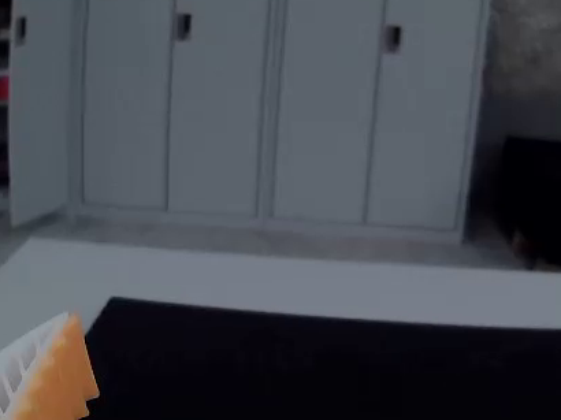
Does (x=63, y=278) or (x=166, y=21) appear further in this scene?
(x=166, y=21)

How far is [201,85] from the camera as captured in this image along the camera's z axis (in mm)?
3567

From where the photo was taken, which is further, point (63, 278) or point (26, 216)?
point (26, 216)

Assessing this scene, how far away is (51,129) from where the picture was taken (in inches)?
139.59

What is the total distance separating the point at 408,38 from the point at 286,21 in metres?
0.577

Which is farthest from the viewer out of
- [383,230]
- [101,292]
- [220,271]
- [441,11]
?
[383,230]

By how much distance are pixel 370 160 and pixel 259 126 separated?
0.557 metres

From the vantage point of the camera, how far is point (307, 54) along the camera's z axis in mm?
3479

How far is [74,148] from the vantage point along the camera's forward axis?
12.146ft

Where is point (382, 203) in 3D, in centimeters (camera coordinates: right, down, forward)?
(49.6, -3.3, 366.0)

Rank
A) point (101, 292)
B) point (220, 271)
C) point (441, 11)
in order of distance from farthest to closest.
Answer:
point (441, 11) > point (220, 271) > point (101, 292)

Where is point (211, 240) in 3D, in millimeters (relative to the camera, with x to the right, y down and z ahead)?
(-330, 142, 3570)

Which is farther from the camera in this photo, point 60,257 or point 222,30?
point 222,30

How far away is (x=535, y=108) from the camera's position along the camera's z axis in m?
3.983

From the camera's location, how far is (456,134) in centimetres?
352.4

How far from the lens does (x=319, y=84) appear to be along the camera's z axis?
3.515 meters

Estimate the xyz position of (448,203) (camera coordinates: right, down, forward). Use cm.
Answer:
(81.6, -3.4, 362.7)

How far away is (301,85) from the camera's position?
3525 mm

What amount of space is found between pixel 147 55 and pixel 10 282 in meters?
2.686

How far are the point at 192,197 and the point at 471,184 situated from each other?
1.560 m

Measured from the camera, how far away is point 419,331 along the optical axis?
912mm

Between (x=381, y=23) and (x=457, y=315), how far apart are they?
262.5 centimetres

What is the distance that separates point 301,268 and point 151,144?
2.640 meters
